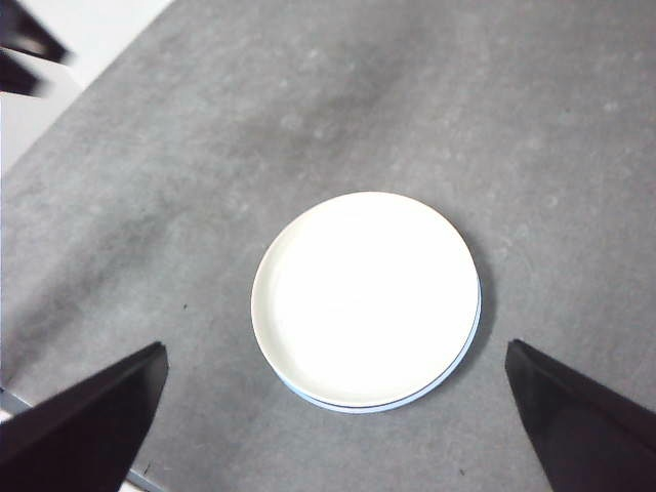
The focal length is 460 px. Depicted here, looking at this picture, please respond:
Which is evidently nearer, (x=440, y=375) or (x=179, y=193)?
(x=440, y=375)

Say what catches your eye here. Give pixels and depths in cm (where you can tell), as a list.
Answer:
- thin blue crescent (466,343): 36.7 cm
- similar pale strip (92,40)

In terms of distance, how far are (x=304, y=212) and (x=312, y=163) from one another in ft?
0.25

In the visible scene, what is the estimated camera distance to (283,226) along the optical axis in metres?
0.52

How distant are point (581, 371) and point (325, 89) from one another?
1.542ft

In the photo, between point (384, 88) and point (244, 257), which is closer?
point (244, 257)

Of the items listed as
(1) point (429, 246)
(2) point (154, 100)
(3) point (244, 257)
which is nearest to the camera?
(1) point (429, 246)

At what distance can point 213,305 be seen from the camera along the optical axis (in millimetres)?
483

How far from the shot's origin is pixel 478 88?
55.8 centimetres

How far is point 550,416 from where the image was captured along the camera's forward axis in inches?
3.95

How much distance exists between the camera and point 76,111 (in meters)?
0.80

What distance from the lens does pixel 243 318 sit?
0.47 meters

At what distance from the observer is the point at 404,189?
50.5 cm

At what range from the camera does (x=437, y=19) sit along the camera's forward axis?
0.66 m

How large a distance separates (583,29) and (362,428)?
1.749ft

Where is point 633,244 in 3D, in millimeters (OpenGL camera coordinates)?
(255, 0, -398)

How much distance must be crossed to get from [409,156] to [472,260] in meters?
0.18

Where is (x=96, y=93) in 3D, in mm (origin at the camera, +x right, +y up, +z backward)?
(-423, 266, -821)
